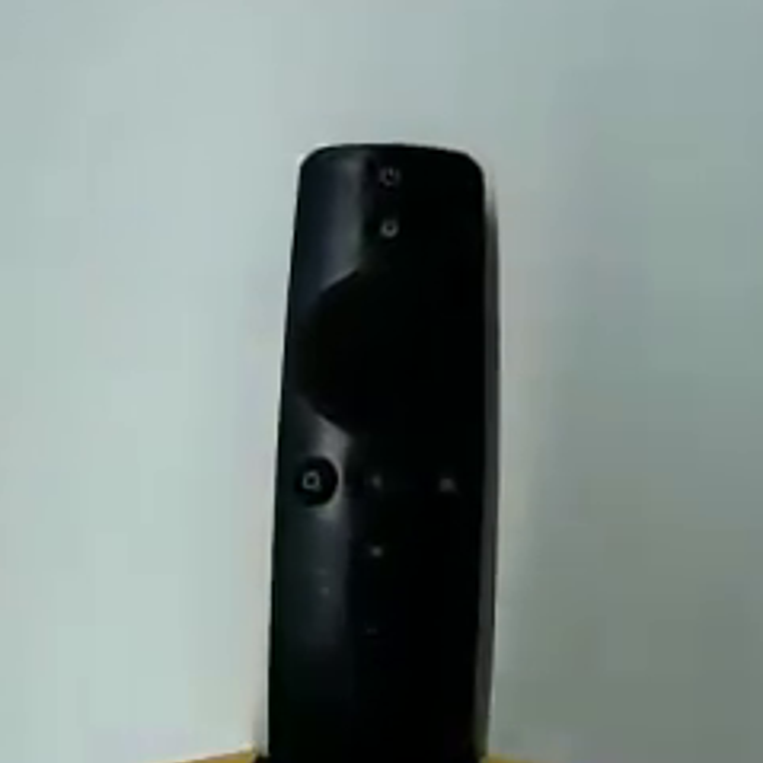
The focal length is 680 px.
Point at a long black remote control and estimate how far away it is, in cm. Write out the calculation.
Pixel: (387, 352)
Opposite edges: (277, 529), (484, 536)
Apparent span = sqrt((484 - 277)^2 + (536 - 529)^2) = 207 px
Actual span: about 3.4 cm
Distance = focal length * actual span / apparent span = 680 * 3.4 / 207 = 11.2 cm
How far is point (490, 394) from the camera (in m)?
0.12
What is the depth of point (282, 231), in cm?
13.4
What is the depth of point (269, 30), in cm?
14.2
